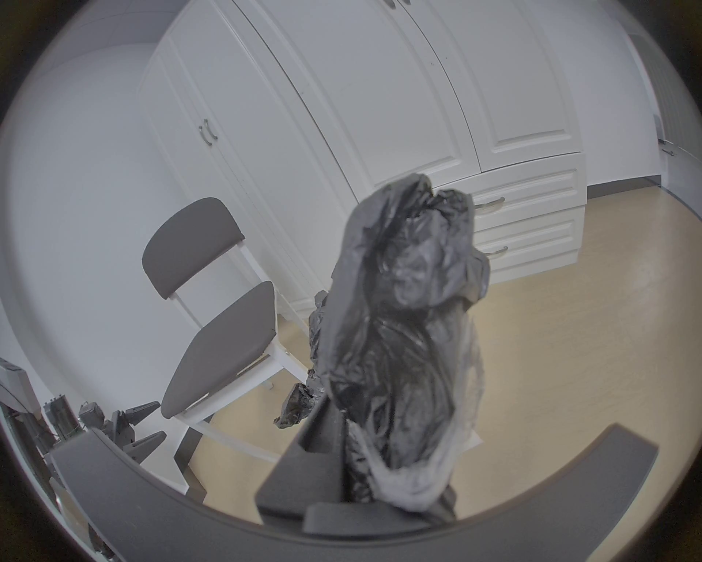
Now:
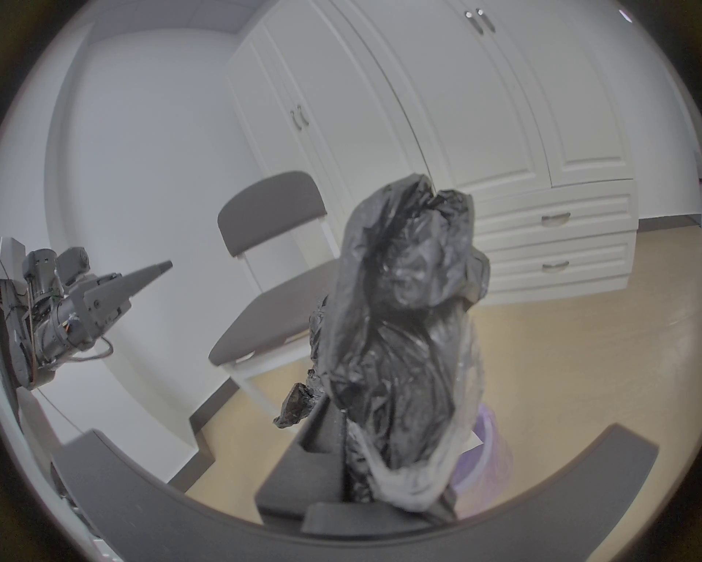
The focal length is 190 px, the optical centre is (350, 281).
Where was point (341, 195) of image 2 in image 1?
[262, 210]
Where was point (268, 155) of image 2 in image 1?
[187, 176]
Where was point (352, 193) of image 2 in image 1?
[273, 205]
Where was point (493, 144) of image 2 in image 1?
[410, 133]
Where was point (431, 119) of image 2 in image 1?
[339, 115]
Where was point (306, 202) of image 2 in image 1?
[223, 228]
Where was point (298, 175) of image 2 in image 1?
[210, 201]
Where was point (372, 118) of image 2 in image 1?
[277, 124]
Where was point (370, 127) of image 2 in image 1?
[277, 134]
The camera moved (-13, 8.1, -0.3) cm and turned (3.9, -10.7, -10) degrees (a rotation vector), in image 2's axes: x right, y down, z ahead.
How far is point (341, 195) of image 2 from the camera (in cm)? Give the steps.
Match in image 1: (262, 210)
Lens distortion: too large to triangulate
Depth by eye ≈ 79.0 cm
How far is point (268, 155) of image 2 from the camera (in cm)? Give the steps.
Match in image 1: (187, 176)
Lens distortion: too large to triangulate
Depth by eye ≈ 84.5 cm
